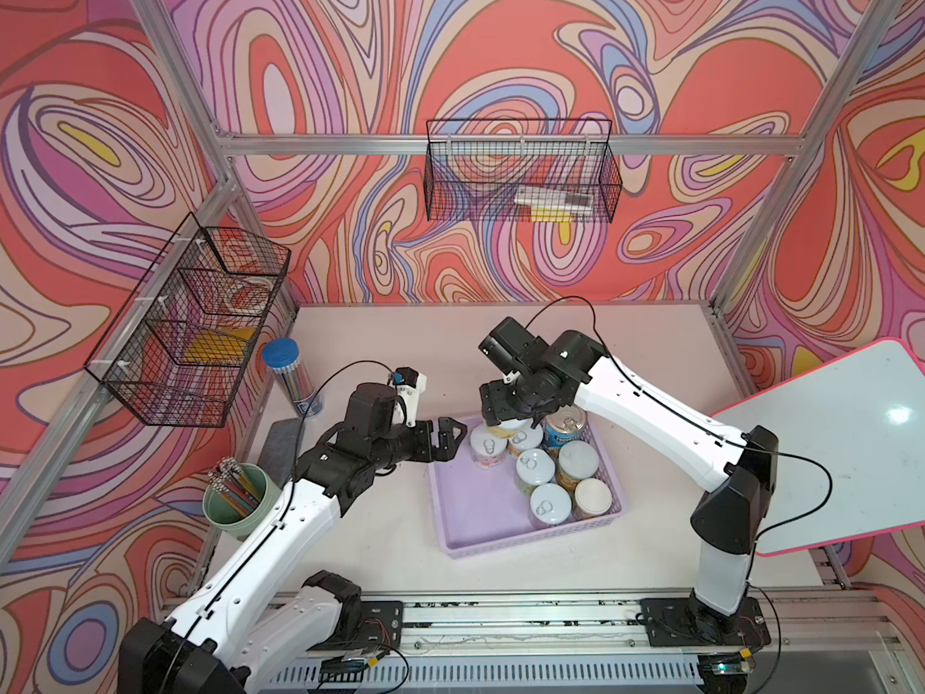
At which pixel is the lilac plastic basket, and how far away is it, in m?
(487, 510), 0.874 m
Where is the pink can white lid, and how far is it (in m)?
(550, 503), 0.827 m
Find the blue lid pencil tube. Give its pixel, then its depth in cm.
(283, 355), 86.7 cm
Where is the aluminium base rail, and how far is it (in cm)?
(572, 647), 74.3 cm
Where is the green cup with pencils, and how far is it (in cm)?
(228, 477), 74.0 cm
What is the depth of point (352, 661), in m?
0.720
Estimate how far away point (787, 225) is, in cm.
99.6
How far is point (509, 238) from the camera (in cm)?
111.7
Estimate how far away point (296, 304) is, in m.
1.247
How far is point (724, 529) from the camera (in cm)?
48.1
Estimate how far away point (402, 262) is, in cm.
116.5
